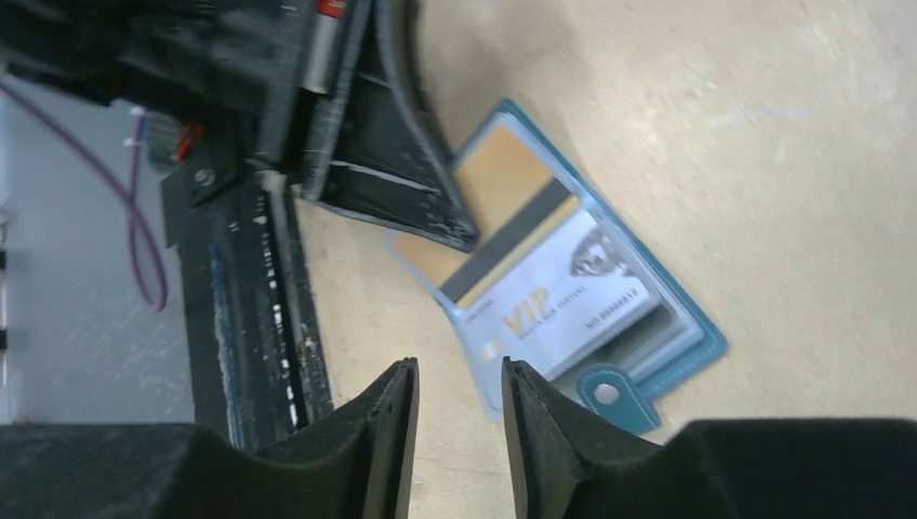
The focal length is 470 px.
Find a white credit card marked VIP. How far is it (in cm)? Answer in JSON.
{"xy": [571, 291], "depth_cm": 20.8}
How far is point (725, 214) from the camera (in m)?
0.196
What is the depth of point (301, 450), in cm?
7.1
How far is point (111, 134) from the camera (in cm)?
49.4
